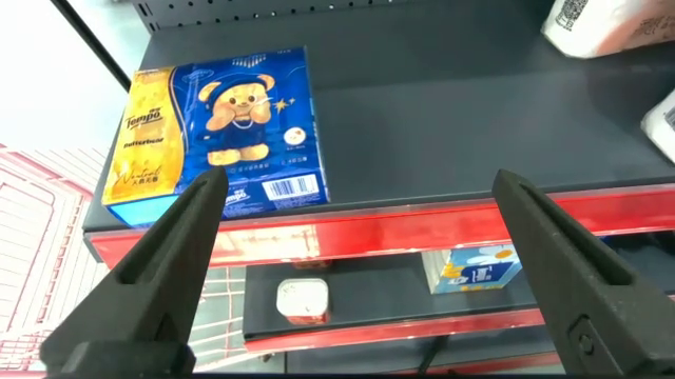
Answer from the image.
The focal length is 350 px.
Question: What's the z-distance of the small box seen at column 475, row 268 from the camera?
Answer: The camera's distance to the small box seen at column 475, row 268 comes out to 566 millimetres.

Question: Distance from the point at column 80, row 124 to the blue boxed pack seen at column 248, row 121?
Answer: The distance separating the blue boxed pack seen at column 248, row 121 and the point at column 80, row 124 is roughly 649 millimetres.

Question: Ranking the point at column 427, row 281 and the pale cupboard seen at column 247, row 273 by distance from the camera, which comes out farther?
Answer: I don't see any pale cupboard in this image.

